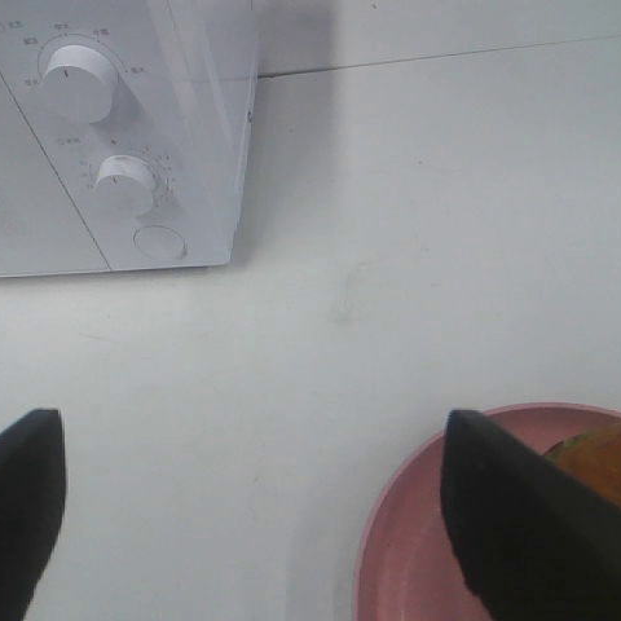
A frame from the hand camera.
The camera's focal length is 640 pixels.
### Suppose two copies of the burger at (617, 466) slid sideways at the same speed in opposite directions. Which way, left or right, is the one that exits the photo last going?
left

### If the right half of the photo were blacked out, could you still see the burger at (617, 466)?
no

